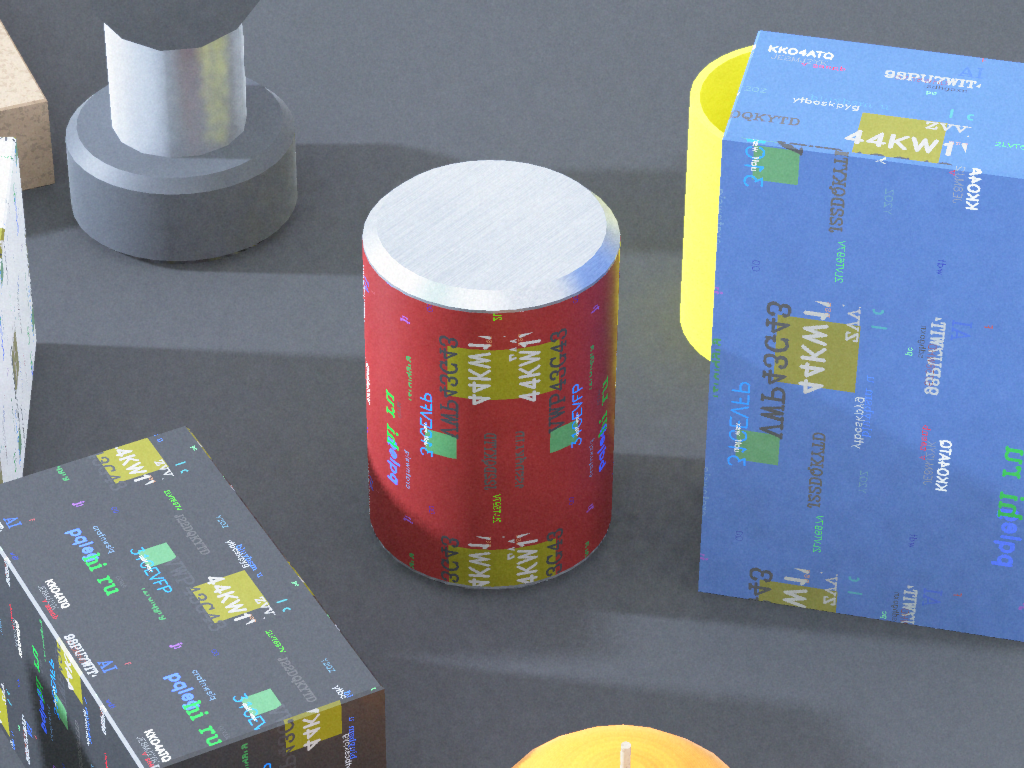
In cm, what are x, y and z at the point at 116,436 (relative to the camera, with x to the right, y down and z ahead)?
(-12.5, 1.7, 105.0)

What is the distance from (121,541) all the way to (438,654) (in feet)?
0.404

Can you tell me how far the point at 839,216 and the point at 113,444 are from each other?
0.877 ft

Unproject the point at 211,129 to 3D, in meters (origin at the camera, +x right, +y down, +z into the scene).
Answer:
(-0.101, -0.085, 1.112)

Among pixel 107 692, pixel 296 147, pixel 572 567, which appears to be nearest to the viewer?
pixel 107 692

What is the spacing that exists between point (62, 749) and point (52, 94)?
388mm

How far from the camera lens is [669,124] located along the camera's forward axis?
1.197 metres

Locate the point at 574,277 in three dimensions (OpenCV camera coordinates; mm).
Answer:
(18, -30, 932)

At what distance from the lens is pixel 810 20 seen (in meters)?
1.255

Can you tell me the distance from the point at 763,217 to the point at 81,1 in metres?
0.438

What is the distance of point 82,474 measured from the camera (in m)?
0.907

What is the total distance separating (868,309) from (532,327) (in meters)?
0.094

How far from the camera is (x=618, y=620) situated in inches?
38.62

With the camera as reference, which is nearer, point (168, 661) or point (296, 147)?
point (168, 661)

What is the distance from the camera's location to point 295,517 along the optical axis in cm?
101.8

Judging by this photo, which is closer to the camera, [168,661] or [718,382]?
[168,661]

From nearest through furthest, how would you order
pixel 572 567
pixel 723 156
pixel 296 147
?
pixel 723 156
pixel 572 567
pixel 296 147

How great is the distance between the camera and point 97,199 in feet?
3.663

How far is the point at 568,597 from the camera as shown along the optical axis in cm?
98.9

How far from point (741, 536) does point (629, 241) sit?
190mm

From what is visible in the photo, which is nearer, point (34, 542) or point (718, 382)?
point (34, 542)

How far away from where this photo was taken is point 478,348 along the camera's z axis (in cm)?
93.2

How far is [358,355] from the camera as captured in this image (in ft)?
3.558
